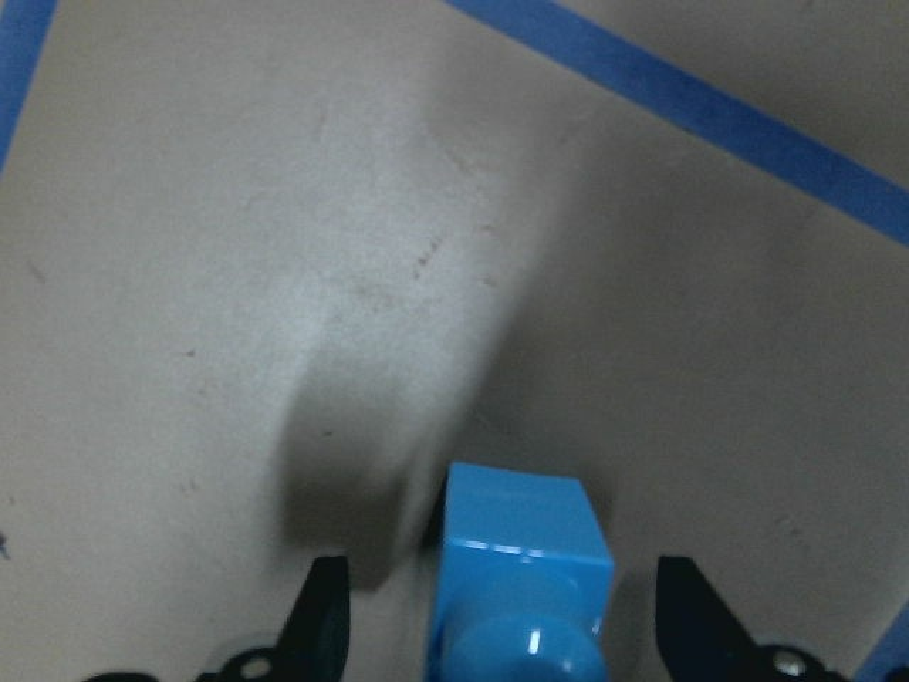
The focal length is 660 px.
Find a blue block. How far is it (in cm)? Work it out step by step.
Position in the image: (526, 574)
Edge pixels: (441, 572), (609, 583)
Span in pixels = sqrt((609 - 441)^2 + (583 - 572)^2) = 168 px
True span: about 3.2 cm
Depth = focal length * true span / span in pixels = 660 * 3.2 / 168 = 12.6 cm
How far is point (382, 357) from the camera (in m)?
0.150
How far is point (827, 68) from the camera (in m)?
0.135
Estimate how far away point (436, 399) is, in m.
0.152
